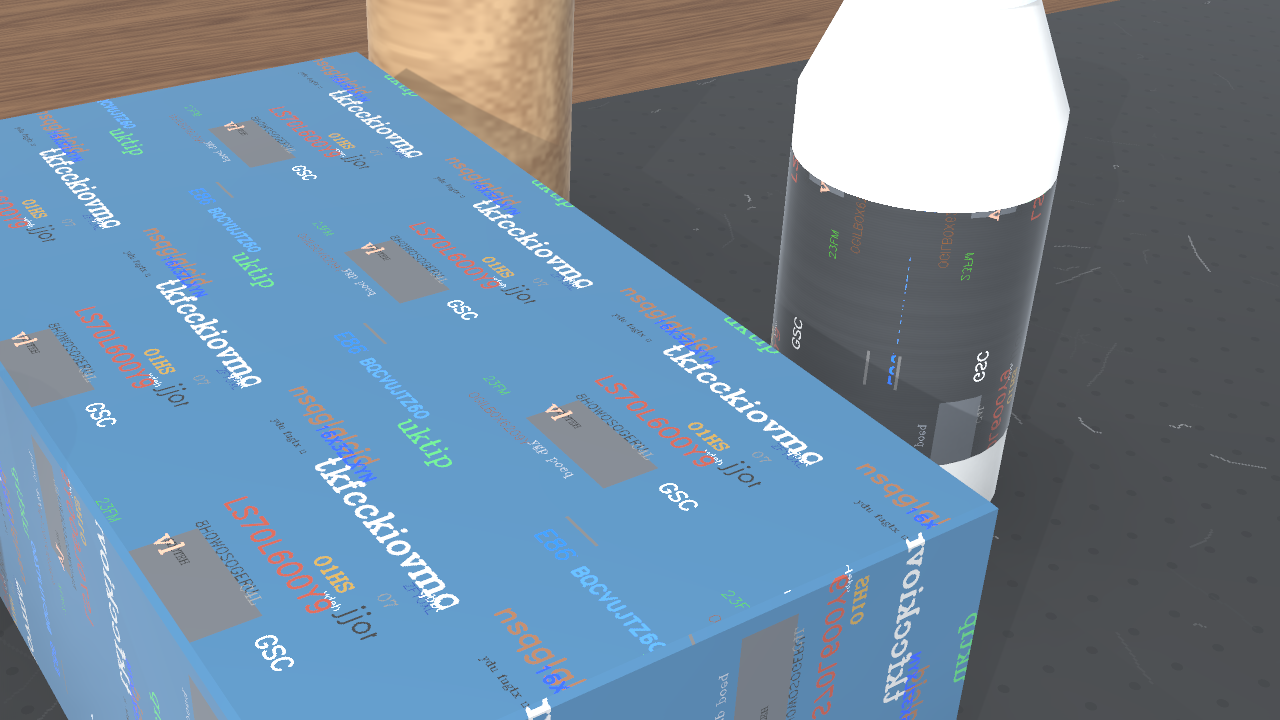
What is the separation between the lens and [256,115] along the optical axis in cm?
28.0

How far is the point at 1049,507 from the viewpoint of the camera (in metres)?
0.295

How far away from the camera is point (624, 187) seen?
40.0 cm

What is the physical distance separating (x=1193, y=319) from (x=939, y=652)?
182mm

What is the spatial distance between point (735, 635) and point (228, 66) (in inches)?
104.77

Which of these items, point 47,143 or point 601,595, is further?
point 47,143

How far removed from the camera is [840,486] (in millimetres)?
195

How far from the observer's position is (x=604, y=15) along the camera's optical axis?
2.982m

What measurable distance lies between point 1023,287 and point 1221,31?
29.2 centimetres

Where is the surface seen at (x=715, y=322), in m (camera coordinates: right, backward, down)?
(0.011, -0.227, -0.005)

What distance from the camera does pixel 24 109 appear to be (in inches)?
98.75

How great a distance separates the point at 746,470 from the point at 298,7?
2893 millimetres

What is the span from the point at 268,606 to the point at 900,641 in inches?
2.93

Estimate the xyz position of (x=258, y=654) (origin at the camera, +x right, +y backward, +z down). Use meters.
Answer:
(-0.039, -0.166, 0.030)

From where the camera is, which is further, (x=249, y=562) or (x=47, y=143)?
(x=47, y=143)

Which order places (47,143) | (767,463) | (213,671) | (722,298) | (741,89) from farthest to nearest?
(741,89) → (722,298) → (47,143) → (767,463) → (213,671)

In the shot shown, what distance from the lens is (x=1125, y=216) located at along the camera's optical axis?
0.399 m

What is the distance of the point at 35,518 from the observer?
0.215 m

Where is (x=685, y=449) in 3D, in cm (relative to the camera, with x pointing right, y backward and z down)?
(0.6, -20.0, 1.1)

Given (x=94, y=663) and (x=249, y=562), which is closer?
(x=249, y=562)

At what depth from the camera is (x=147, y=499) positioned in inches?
7.35

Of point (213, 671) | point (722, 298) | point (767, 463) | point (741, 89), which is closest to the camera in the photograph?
point (213, 671)

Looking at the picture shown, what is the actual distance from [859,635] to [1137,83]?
1.083 ft
